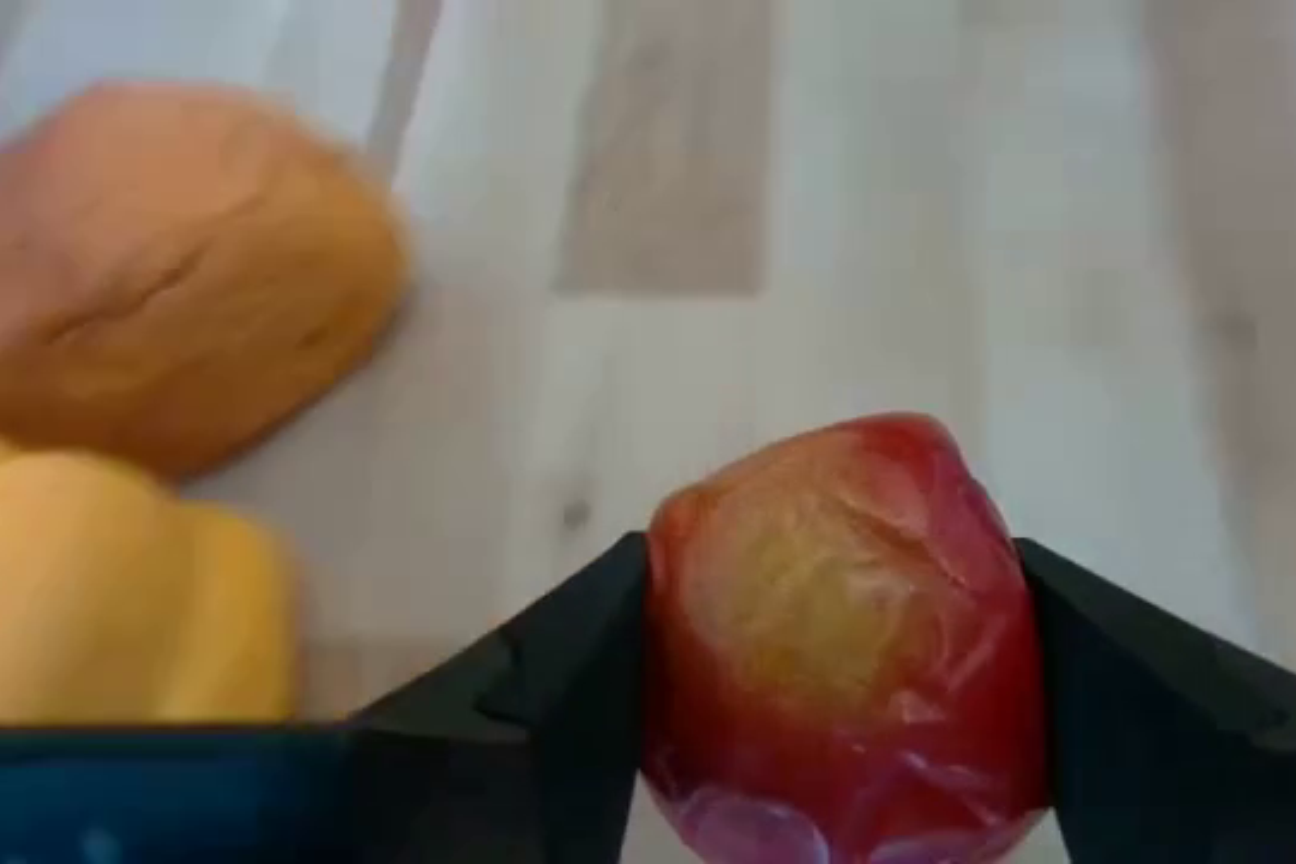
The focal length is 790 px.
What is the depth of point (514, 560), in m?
0.141
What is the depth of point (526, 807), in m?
0.060
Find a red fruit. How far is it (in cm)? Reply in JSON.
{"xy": [843, 716], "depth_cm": 7.8}
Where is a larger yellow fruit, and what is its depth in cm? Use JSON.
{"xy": [140, 598], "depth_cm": 10.3}
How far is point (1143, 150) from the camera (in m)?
0.166
